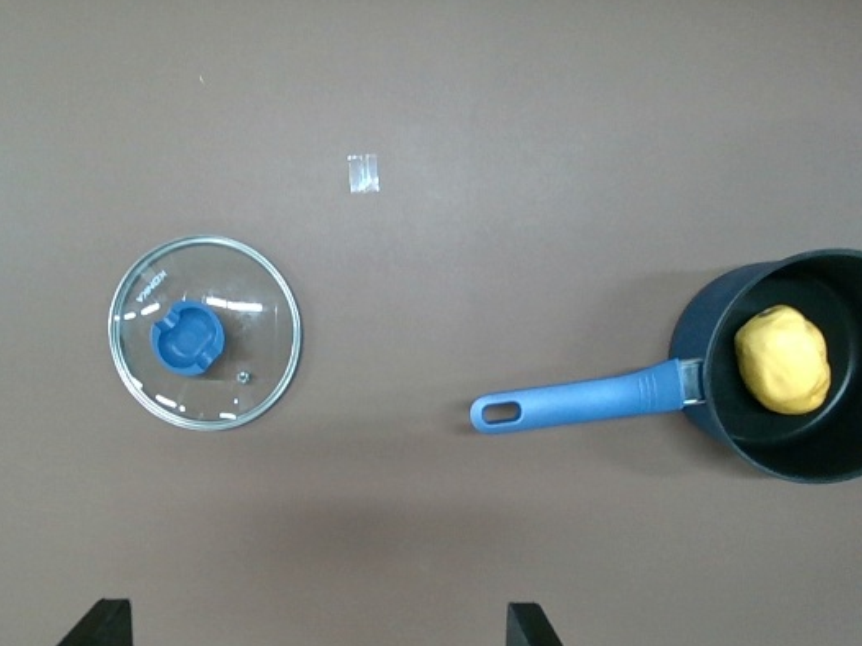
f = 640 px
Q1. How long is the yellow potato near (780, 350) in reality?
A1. approximately 8.3 centimeters

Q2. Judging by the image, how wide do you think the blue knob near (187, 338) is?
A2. approximately 5.9 centimeters

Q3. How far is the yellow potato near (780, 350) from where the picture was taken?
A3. approximately 46.6 centimeters

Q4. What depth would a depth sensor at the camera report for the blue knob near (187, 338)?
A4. approximately 50.9 centimeters

